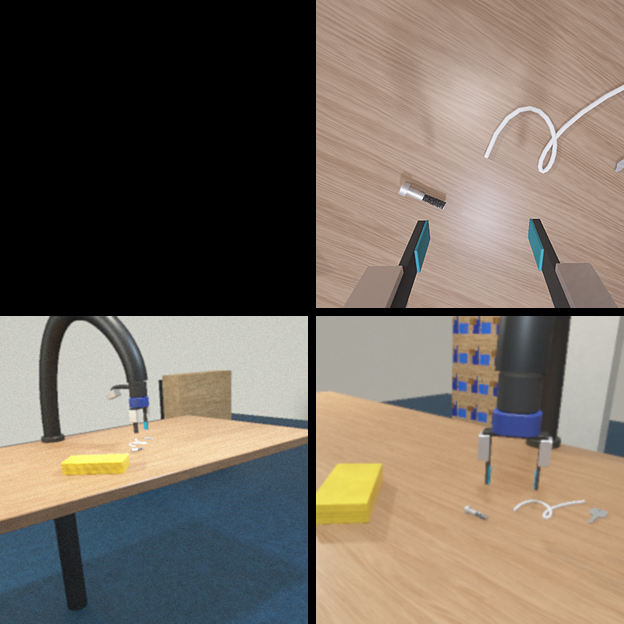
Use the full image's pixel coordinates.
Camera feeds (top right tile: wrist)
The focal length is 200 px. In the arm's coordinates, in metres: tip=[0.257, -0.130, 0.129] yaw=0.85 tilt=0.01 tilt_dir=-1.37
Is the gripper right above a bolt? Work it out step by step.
Bolt: pixel (420, 195)
Going straight down, the gripper lands at: (478, 186)
Error right in the picture ≈ -0.049 m
Error up in the picture ≈ -0.003 m
Picture right, in the arm's axes = (cos(yaw), sin(yaw)) = (cos(0.85), sin(0.85)) = (0.660, 0.751)
Picture up, in the arm's axes = (-sin(yaw), cos(yaw)) = (-0.751, 0.660)
Move = error right × picture right + error up × picture up = -0.049 × (0.660, 0.751) + (-0.003) × (-0.751, 0.660) = (-0.030, -0.039) m
Target = tip + move = (0.257, -0.130) + (-0.030, -0.039) = (0.227, -0.169) m
Distance to move = √((-0.030)² + (-0.039)²) = 0.049 m
Lined up (within 0.02 m)? 0.049 ≥ 0.02, so no
